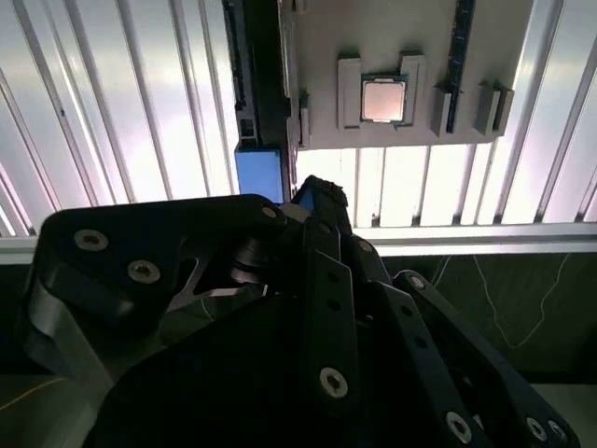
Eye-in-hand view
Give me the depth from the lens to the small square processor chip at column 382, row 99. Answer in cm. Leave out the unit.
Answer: 28.9
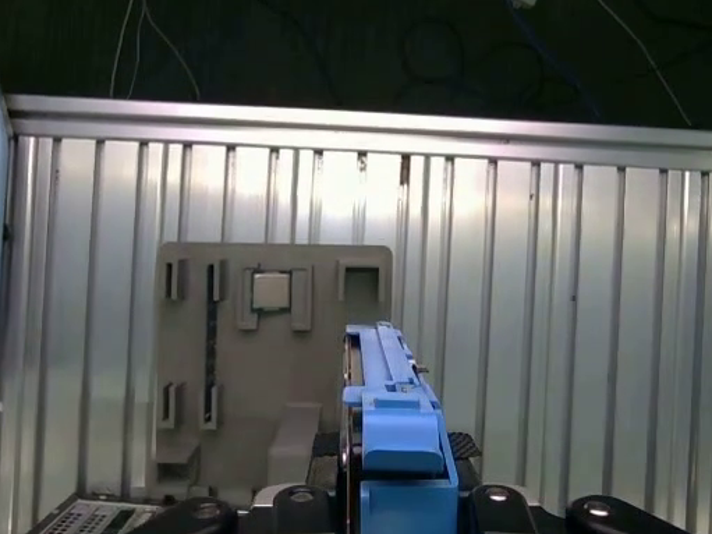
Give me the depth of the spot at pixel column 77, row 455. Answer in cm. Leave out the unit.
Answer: 50.5
